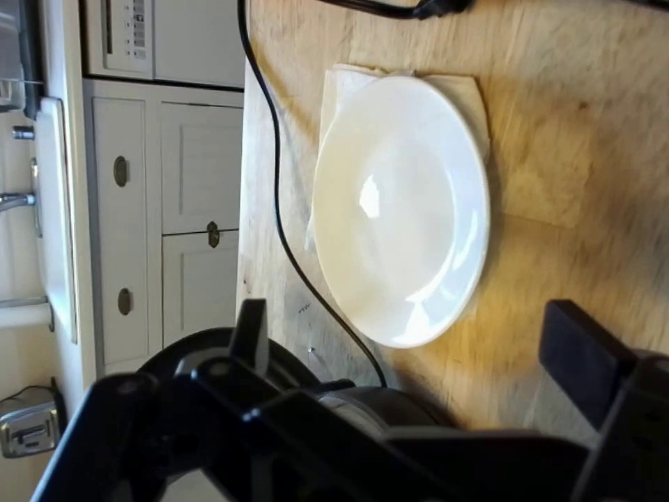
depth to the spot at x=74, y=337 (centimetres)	135.6
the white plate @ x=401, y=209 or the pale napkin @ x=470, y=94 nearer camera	pale napkin
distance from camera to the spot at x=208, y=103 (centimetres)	142.6
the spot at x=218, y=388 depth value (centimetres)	10.8
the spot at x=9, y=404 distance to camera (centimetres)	170.0
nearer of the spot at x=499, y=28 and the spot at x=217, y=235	spot at x=499, y=28
